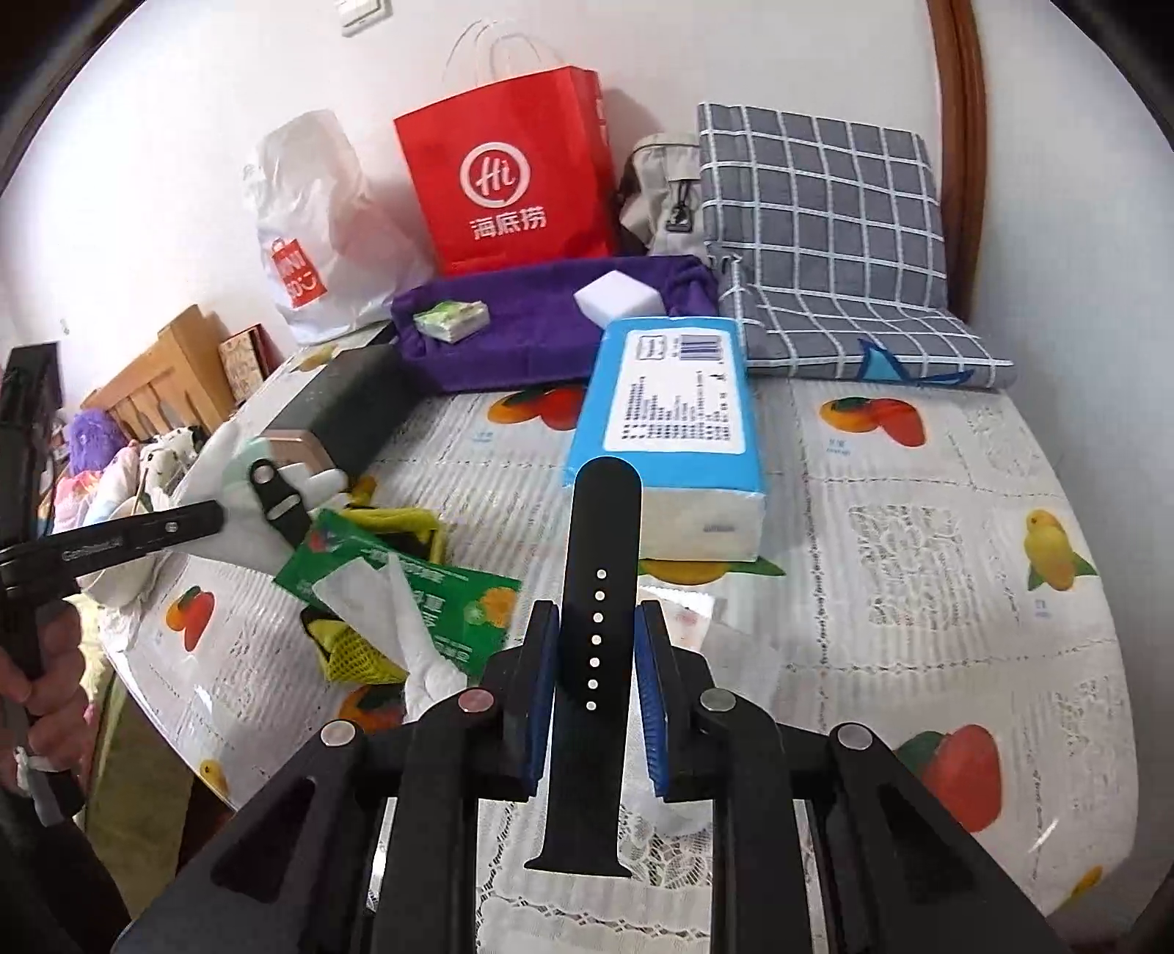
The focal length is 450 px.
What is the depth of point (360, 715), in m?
0.19
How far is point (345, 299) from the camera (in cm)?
48.5
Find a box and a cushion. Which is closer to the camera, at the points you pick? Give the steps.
Box: pixel (666, 405), depth ≈ 22.0 cm
Cushion: pixel (825, 243), depth ≈ 35.1 cm
Depths: 22.0 < 35.1
Closer to the camera: box
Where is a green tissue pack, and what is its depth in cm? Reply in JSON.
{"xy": [467, 607], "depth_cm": 21.2}
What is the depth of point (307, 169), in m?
0.35
